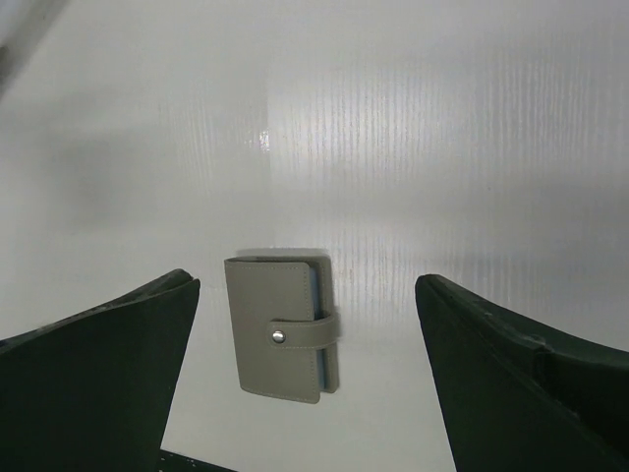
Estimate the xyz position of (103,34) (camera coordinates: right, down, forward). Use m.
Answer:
(-0.170, -0.163, 0.303)

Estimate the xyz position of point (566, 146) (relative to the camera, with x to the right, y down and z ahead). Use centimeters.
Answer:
(14.4, -5.3, 21.9)

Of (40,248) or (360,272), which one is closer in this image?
(360,272)

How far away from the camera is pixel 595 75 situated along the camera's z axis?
20.9 centimetres

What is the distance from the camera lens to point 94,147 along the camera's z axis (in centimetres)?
32.1

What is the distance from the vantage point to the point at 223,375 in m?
0.319

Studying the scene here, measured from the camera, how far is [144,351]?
0.104 m

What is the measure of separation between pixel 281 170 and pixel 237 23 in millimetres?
109

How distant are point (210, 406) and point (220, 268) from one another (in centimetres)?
12.4

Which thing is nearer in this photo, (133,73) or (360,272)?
(360,272)

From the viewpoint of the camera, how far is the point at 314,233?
27.2 centimetres

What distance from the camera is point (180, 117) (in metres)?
0.291

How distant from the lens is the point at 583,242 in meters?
0.224

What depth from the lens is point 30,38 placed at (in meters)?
0.327

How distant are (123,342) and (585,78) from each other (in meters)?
0.255

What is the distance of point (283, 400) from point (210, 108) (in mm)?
232

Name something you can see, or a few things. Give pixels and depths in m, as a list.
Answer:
- white table [263, 141]: 0.273 m

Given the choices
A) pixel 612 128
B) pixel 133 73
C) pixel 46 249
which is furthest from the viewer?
pixel 46 249
